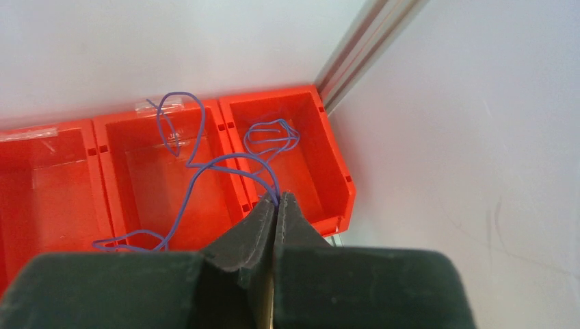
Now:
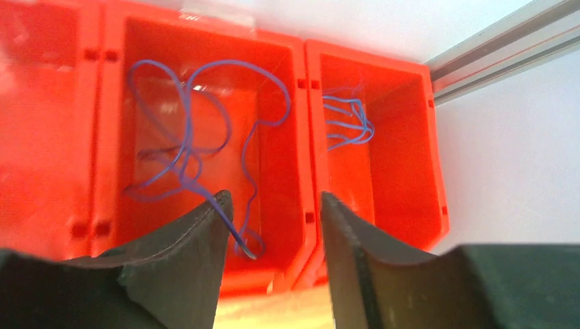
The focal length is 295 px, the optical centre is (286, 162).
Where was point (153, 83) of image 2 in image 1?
[135, 152]
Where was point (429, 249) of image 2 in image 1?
[348, 209]
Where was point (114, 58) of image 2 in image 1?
[105, 149]
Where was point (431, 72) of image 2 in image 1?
[318, 86]
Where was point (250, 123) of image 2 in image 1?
[208, 158]
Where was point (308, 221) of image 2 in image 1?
[245, 209]
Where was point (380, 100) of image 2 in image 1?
[296, 114]
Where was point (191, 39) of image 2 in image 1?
[146, 123]
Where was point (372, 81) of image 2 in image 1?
[280, 105]
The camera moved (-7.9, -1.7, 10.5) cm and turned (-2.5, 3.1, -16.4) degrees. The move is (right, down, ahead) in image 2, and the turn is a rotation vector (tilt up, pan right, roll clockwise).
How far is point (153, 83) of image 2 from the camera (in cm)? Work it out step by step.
In image 1: (135, 152)
Lens distortion: small
Without the rotation = (135, 152) rotated by (2.5, -3.1, 16.4) degrees = (125, 93)
Disparity in x = 125 - 153 = -28 px
Pixels from centre = 125 - 286 = -161 px
Depth = (focal length · move right - pixels from centre · move ahead) / disparity = (295 · (-7.9) - (-161) · 10.5) / (-28) = (-2330.5 - (-1690.5)) / (-28) = -640 / (-28) = 22.9 cm
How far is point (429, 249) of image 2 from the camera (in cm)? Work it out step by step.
In image 1: (348, 209)
Lens distortion: small
Without the rotation = (348, 209) rotated by (2.5, -3.1, 16.4) degrees = (318, 209)
Disparity in x = 318 - 429 = -111 px
Pixels from centre = 318 - 286 = 32 px
Depth = (focal length · move right - pixels from centre · move ahead) / disparity = (295 · (-7.9) - 32 · 10.5) / (-111) = (-2330.5 - 336) / (-111) = -2666.5 / (-111) = 24.0 cm
